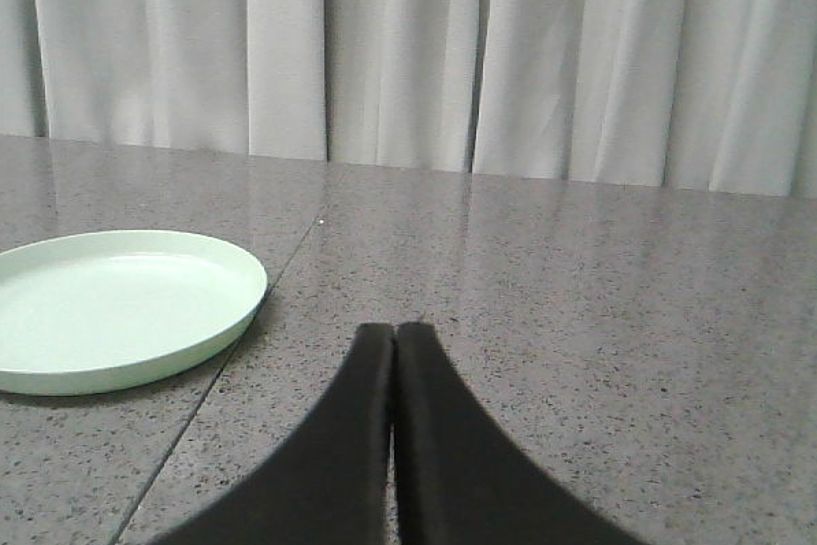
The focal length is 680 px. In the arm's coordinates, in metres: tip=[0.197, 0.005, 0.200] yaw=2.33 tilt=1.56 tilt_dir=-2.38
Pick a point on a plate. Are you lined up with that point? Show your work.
Plate: at (106, 307)
Where the gripper would land, going straight down: (398, 370)
Offset right in the image: about -0.175 m
Offset up in the image: about 0.273 m
Image right, in the arm's axes = (cos(yaw), sin(yaw)) = (cos(2.33), sin(2.33)) = (-0.688, 0.725)
Image up, in the arm's axes = (-sin(yaw), cos(yaw)) = (-0.725, -0.688)
Move = offset right * image right + offset up * image up = -0.175 * (-0.688, 0.725) + 0.273 * (-0.725, -0.688) = (-0.078, -0.315) m
Goal = tip + move = (0.197, 0.005) + (-0.078, -0.315) = (0.119, -0.310) m
Distance to move = sqrt((-0.078)^2 + (-0.315)^2) = 0.325 m
Lined up (within 0.02 m)? 0.325 >= 0.02, so no
